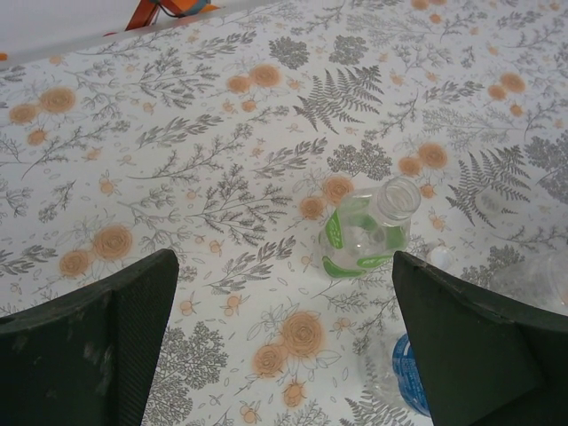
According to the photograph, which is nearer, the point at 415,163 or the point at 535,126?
the point at 415,163

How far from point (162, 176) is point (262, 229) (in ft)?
0.43

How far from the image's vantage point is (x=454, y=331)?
0.304ft

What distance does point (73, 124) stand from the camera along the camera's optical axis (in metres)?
0.41

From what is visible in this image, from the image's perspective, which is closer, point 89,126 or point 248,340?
point 248,340

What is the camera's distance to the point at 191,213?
0.39 meters

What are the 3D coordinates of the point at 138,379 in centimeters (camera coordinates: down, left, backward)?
(5.4, 4.7, -11.3)

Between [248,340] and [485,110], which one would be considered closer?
[248,340]

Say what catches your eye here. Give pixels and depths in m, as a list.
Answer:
- cap [439,257]: 0.402 m
- green bottle [368,235]: 0.277 m
- blue-label bottle [406,377]: 0.266 m

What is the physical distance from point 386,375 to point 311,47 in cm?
44.6

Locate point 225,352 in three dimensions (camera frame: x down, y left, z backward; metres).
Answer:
(0.137, 0.054, -0.341)

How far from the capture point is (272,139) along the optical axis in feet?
1.45

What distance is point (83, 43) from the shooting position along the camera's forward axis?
472 mm

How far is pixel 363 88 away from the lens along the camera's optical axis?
1.621ft

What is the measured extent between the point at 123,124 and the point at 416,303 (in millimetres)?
411

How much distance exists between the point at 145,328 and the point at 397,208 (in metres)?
0.20

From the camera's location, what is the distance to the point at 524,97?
52.9cm

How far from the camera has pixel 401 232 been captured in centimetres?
27.9
